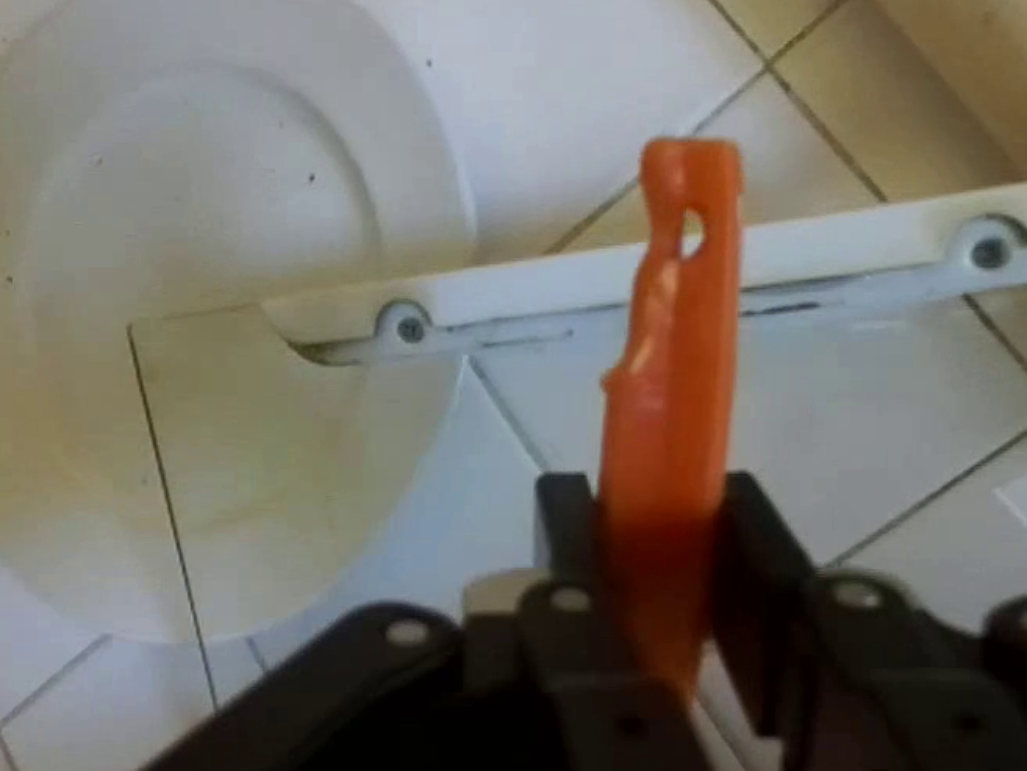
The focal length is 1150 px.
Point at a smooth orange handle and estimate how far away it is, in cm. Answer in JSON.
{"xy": [669, 383], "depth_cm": 16.0}
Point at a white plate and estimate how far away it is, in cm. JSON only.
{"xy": [205, 164], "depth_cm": 36.5}
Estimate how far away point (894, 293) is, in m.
0.219
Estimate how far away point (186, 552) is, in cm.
35.4
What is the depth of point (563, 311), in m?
0.241
